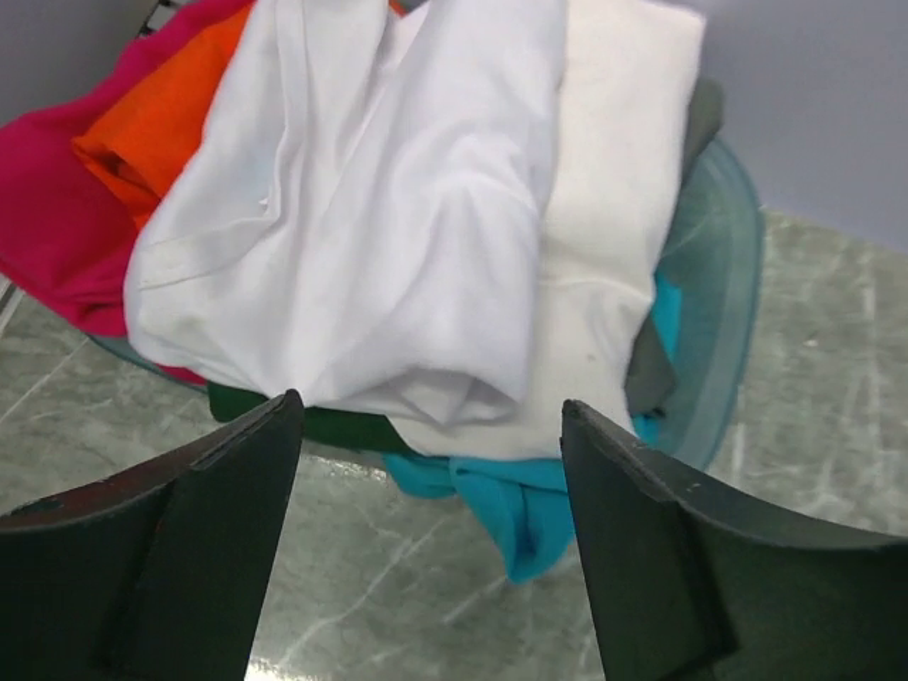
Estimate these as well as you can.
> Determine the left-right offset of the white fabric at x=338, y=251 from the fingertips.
45 mm left
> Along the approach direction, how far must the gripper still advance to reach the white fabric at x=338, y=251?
105 mm
